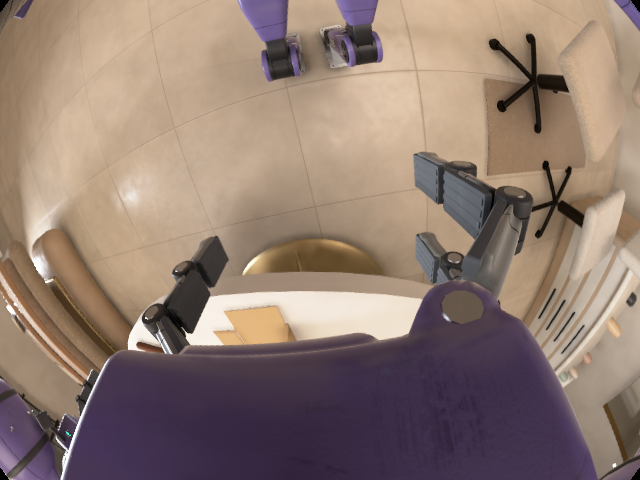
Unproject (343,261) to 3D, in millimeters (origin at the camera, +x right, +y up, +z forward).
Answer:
(131, -120, 1316)

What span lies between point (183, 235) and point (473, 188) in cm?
148.6

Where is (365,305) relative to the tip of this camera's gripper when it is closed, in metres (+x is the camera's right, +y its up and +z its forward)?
(0.092, -0.135, 0.299)

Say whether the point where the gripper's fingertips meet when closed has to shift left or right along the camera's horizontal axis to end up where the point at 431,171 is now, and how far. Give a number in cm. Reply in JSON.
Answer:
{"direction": "right", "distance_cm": 5.7}

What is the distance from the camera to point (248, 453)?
0.75 inches

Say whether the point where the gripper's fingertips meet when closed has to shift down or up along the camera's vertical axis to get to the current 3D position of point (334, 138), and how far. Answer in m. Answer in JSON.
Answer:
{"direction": "up", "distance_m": 0.458}

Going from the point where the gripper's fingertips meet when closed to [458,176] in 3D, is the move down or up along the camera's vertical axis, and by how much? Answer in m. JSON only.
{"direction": "up", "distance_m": 0.019}

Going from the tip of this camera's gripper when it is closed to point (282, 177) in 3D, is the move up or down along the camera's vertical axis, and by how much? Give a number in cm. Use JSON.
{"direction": "up", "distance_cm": 29.6}

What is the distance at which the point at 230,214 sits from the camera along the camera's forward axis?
47.49 inches

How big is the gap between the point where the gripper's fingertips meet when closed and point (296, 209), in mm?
1071

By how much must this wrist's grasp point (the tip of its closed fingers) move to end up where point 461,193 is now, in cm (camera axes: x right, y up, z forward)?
(5.9, 1.2, -6.6)

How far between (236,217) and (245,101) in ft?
1.978

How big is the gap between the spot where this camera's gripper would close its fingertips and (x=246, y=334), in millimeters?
441

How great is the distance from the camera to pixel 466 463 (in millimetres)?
13

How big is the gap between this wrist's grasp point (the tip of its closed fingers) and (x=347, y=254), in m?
1.158

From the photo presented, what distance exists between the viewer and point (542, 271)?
1.515 m

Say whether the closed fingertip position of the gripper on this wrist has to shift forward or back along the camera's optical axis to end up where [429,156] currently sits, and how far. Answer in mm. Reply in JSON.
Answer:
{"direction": "back", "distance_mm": 38}

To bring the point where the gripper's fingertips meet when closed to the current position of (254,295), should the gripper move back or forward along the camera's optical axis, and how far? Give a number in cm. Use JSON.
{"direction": "forward", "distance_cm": 28.8}

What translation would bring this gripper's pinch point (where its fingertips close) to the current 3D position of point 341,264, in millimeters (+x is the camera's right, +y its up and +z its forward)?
(124, -145, 1180)

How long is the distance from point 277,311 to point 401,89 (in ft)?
3.414
